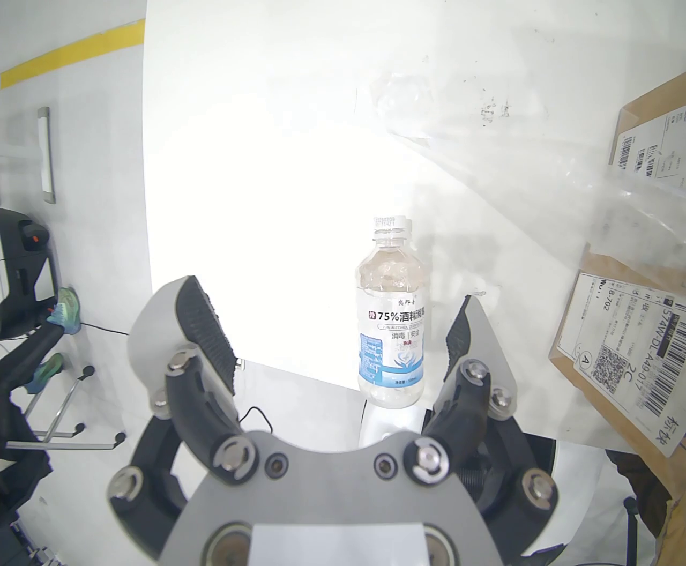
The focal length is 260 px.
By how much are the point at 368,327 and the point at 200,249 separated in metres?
0.252

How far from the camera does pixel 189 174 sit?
12.36 inches

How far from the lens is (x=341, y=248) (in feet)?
0.927

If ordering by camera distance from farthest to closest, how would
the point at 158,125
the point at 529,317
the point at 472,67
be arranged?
the point at 158,125
the point at 529,317
the point at 472,67

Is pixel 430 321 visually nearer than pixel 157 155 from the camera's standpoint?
Yes

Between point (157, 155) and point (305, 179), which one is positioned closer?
point (305, 179)

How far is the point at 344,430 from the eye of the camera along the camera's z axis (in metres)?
1.091

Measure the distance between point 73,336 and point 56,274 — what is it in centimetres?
38.2

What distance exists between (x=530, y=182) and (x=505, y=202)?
26 millimetres

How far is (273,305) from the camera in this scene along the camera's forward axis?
12.75 inches

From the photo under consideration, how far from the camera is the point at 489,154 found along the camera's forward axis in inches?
8.83

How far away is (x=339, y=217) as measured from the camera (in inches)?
10.85

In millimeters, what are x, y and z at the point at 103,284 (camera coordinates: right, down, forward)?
(-1209, -6, 1285)

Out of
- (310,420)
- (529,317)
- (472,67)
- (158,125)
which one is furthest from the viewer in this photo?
(310,420)

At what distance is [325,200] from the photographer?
0.903 ft

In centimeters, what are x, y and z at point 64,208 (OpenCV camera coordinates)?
(-142.5, -40.7, 124.9)

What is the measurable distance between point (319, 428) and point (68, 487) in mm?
2662

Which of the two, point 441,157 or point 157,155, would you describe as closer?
point 441,157

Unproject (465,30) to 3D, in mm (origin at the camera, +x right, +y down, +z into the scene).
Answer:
(115, -225, 206)

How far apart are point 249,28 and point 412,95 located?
0.192 m

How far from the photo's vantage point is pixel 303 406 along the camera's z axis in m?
1.118

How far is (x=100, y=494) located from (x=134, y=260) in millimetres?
2106

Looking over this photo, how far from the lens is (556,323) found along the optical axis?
236 millimetres
